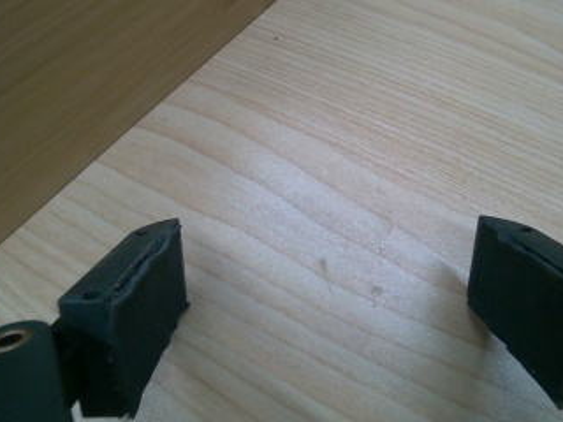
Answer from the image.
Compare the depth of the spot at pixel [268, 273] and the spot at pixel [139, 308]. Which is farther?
spot at pixel [268, 273]
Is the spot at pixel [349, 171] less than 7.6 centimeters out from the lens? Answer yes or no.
No.
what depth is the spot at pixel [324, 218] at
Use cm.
11.3
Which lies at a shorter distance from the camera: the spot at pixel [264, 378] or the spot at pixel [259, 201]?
spot at pixel [264, 378]
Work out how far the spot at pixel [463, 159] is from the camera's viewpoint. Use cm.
12.2
